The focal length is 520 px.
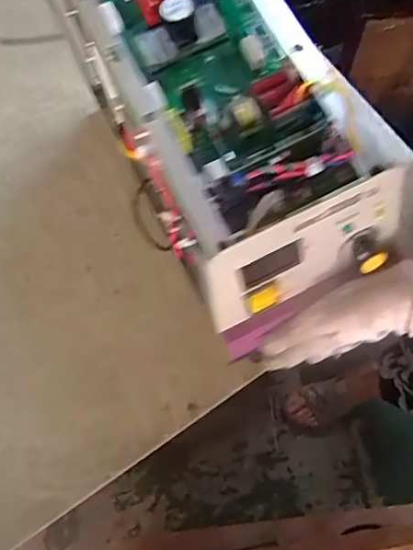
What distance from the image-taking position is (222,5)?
0.416 m

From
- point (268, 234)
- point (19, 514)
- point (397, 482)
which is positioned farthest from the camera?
point (397, 482)

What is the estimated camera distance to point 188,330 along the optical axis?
1.781ft

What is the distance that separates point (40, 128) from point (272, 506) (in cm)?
89.0

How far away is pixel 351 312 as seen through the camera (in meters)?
0.361

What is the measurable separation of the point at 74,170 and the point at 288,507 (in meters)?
0.863

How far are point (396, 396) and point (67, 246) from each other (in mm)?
668

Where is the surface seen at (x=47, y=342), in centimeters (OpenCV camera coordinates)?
(-16.3, 7.1, 53.9)

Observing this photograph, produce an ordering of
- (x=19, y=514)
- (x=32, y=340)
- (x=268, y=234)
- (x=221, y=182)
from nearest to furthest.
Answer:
(x=268, y=234) < (x=221, y=182) < (x=19, y=514) < (x=32, y=340)

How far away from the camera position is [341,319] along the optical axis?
0.365 metres

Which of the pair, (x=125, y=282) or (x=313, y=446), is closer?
(x=125, y=282)

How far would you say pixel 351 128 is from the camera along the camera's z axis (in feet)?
2.124

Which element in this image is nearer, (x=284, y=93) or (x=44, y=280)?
(x=284, y=93)

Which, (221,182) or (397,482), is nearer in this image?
(221,182)

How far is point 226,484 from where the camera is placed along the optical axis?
3.734 feet

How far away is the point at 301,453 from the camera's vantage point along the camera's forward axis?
45.21 inches

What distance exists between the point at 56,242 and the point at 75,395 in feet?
0.574

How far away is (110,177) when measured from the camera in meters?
0.619

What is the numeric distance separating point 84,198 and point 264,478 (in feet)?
2.640

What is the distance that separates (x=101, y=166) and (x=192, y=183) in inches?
11.84

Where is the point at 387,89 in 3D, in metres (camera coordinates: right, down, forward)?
(0.460, -0.465, 1.337)

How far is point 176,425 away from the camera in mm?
503

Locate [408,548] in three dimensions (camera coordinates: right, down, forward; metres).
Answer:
(0.217, 0.294, 0.535)
